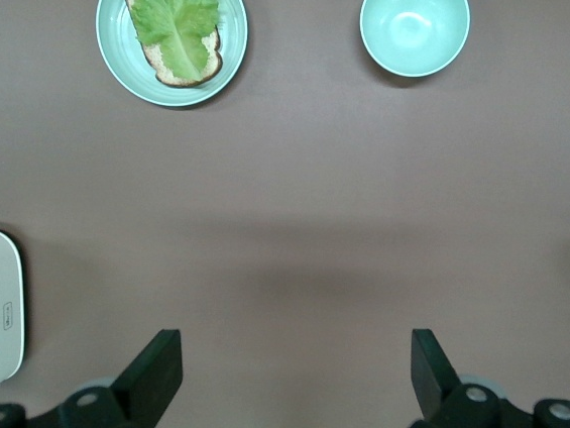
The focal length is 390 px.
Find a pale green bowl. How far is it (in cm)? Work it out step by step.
Position in the image: (416, 16)
Edge pixels: (360, 20), (469, 20)
Size in the image = 469 - 360 = 109 px
Physical size ≈ 13.5 cm
Distance = focal length · physical size / size in the image = 390 · 13.5 / 109 = 48.3 cm
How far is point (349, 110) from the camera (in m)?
0.548
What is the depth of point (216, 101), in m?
0.548
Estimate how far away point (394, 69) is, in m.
0.509
